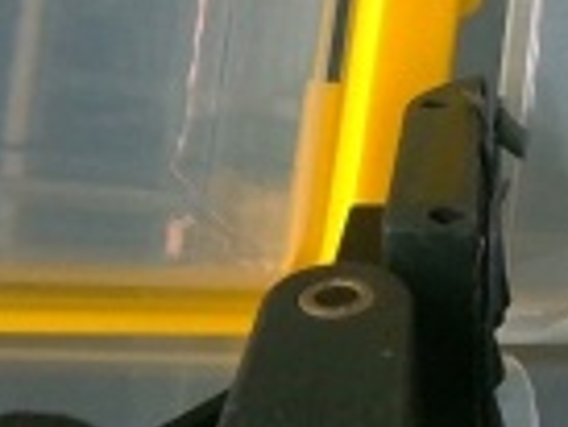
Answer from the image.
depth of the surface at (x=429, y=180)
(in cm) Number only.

8.2

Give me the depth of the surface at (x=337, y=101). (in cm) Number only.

11.3

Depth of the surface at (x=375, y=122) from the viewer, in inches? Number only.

4.2

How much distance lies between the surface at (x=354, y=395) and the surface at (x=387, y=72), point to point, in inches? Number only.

2.1

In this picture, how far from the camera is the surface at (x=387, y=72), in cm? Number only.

10.7

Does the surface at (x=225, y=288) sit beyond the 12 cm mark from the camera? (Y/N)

N.

